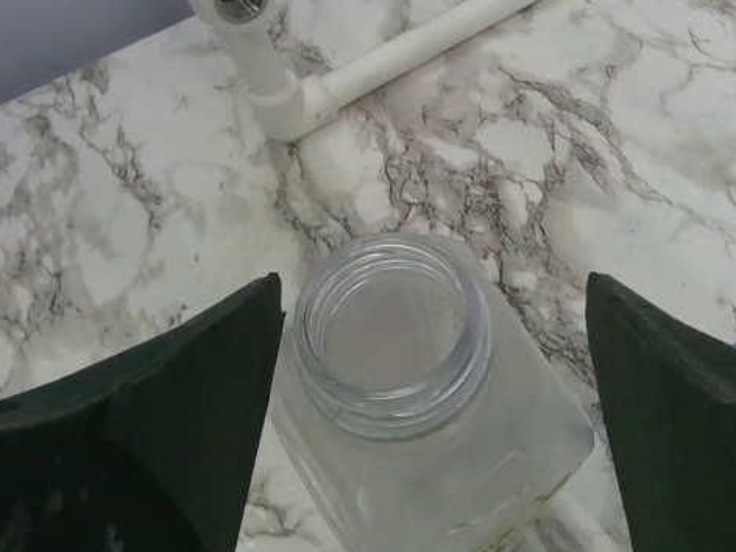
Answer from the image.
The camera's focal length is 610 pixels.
What is the separation between the fingertips and the bottle at pixel (376, 406) in mm? No need to be exact. Just the number. 37
